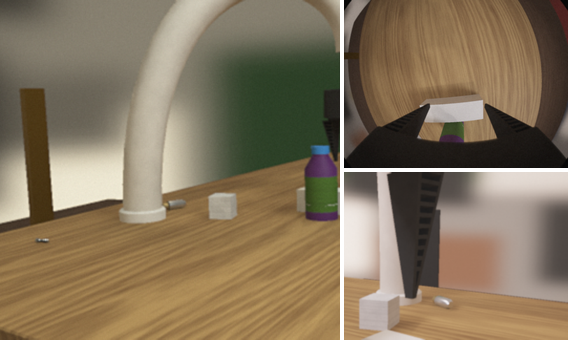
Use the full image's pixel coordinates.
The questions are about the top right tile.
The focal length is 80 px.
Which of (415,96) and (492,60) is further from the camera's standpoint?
(415,96)

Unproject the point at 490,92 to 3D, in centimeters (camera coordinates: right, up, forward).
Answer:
(9.1, -2.1, 20.3)

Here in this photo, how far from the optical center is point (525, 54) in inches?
6.92

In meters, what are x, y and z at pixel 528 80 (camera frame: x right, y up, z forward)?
(0.221, 0.011, 0.189)

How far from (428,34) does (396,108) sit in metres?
0.263

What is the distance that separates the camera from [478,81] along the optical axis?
200 mm

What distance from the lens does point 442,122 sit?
18.0 centimetres

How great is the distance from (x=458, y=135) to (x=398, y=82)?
0.225 metres

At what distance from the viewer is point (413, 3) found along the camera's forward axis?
6.44 inches

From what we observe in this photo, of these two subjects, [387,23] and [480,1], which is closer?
[480,1]

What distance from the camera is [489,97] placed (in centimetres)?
20.6

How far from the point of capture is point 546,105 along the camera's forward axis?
1102mm

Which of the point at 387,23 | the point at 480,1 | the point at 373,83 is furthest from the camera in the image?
the point at 373,83

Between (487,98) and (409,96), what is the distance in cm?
22.7

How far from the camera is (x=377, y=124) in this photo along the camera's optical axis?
0.902ft

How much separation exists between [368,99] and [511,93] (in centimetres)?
60.5

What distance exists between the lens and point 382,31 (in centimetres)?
18.6
